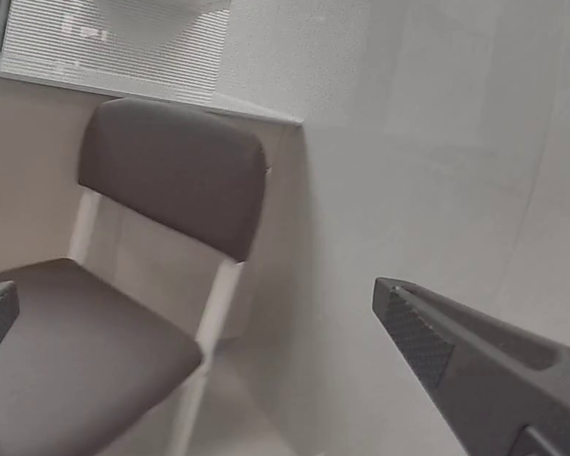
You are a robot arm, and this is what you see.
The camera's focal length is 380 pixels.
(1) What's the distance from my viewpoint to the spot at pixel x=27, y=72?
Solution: That's 594 mm.
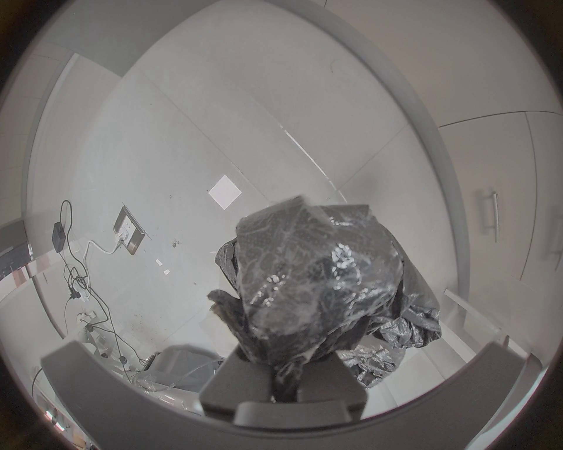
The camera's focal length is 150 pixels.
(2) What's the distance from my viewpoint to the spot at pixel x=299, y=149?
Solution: That's 318 mm.
